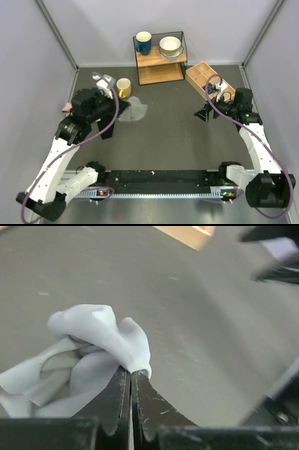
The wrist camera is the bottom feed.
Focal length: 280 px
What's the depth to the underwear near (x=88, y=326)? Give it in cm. approx. 13.9 cm
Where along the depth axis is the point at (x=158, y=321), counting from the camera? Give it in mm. approx. 549 mm
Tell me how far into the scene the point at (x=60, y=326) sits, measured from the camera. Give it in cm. approx. 14.8 cm
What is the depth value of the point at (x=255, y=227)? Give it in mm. approx. 425 mm
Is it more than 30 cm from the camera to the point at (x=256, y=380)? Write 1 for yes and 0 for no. 1
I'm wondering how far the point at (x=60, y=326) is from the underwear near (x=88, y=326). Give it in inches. approx. 0.8 in
